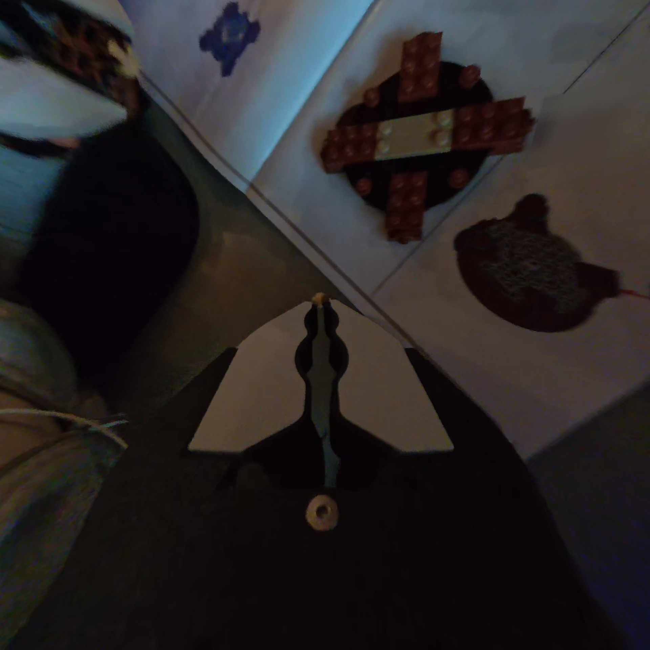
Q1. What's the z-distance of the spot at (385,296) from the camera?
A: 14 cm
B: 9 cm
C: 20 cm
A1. A

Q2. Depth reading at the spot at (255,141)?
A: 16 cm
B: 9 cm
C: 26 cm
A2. A

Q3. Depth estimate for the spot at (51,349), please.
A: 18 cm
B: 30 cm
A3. A

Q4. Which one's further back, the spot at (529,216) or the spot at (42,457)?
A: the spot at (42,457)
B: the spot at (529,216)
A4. A

